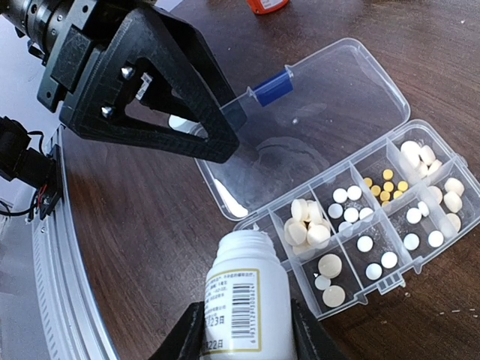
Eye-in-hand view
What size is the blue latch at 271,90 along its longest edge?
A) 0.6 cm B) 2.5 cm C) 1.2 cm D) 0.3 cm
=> B
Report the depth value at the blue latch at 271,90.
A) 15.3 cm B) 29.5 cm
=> A
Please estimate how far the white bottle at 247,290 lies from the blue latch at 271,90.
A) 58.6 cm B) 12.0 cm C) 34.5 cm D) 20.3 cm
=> B
